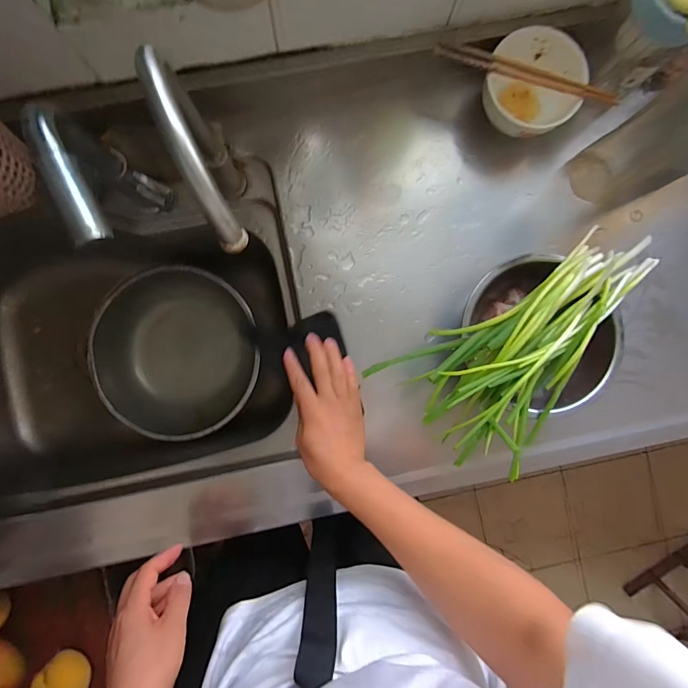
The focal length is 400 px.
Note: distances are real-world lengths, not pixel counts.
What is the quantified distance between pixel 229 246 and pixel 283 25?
0.305m

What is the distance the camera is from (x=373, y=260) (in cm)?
50.7

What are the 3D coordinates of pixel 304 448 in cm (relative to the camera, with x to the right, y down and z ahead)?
(-4.5, 11.8, 45.1)

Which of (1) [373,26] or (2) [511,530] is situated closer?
(1) [373,26]

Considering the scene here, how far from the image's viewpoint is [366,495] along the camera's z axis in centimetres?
40.0

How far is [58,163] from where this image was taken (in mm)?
279

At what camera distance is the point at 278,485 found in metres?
0.581

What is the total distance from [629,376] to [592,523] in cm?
100.3

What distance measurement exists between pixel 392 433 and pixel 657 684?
38.1 centimetres

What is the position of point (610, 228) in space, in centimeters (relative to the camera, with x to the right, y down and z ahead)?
(35.5, -15.3, 52.8)

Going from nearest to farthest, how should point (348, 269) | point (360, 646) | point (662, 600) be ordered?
point (360, 646) < point (348, 269) < point (662, 600)

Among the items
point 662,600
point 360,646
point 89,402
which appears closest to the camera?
point 360,646

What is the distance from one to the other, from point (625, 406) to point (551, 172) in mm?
325

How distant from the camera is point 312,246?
0.506 m

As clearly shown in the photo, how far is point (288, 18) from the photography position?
1.381 ft

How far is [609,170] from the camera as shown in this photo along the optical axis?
514 mm

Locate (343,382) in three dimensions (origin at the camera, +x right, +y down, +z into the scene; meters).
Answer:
(0.000, 0.046, 0.476)

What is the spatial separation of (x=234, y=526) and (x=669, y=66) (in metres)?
0.772

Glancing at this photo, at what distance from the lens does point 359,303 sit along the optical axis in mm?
504

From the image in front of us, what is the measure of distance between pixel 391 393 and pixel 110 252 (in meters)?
0.492

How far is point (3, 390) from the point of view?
2.103 ft

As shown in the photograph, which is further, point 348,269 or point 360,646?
point 348,269

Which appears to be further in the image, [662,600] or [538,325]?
[662,600]
